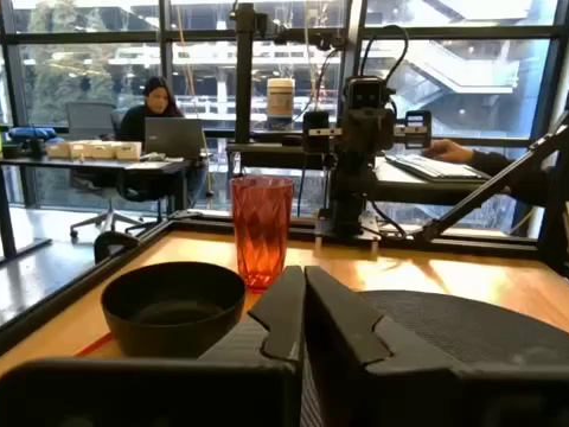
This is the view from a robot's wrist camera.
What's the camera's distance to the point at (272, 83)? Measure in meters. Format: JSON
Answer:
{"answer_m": 1.489}
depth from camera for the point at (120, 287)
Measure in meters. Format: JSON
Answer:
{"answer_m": 0.429}
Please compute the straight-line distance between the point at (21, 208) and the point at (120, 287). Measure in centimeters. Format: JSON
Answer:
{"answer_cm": 400.9}
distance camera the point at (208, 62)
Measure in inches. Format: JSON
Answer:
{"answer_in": 126.6}
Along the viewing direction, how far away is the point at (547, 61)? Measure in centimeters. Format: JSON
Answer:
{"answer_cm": 296.8}
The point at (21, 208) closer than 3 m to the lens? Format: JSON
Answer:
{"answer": false}
